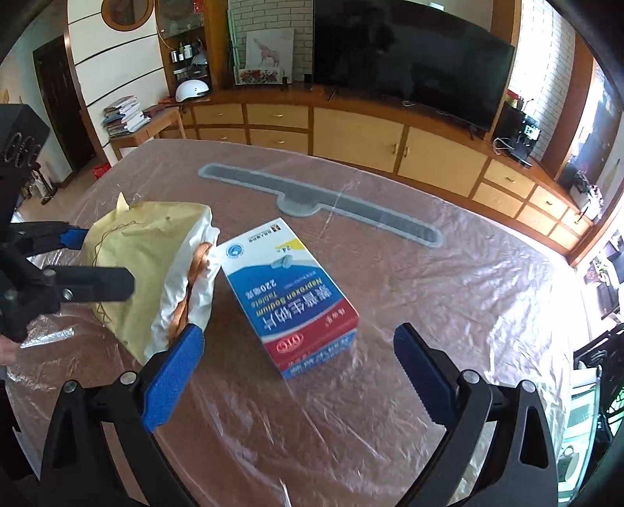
[request] Estimate the distance from the camera to the table seen at (449, 312). In centimetres, please. No need to be exact. Just the number.
[reply] 15
[request] depth from camera for the point at (298, 149)
In centimetres, please. No need to be exact. Just the number.
[reply] 146
[request] Where along the depth axis is the point at (419, 160), counting from the camera in centimetres? No need to be exact. Just the number.
[reply] 124
[request] how far away is the flat grey strip seen at (320, 203) from the table seen at (449, 312)
In centimetres, please. No need to be exact. Just the number.
[reply] 14
[request] Estimate depth: the flat grey strip seen at (320, 203). In centimetres, please. No need to be exact. Just the number.
[reply] 21
[request] Verify: the brown twisted handle seen at (200, 259) has smaller depth from the camera than the point at (158, 144). Answer yes or no.
[reply] yes
[request] From where this photo was taken, how far away is the point at (278, 396) in centimetres? No need to be exact. Just the number.
[reply] 12
[request] Range to the point at (194, 378) in centimetres? No need to be exact. Just the number.
[reply] 13
